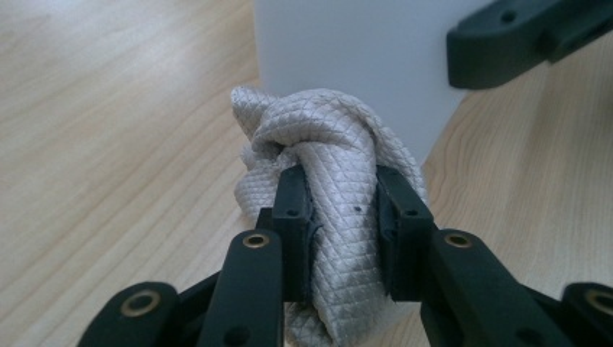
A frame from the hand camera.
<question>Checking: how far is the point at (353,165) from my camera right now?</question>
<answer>Around 0.093 m</answer>
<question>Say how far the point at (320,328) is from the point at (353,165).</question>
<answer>Around 0.046 m</answer>
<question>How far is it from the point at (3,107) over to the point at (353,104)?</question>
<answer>Around 0.208 m</answer>
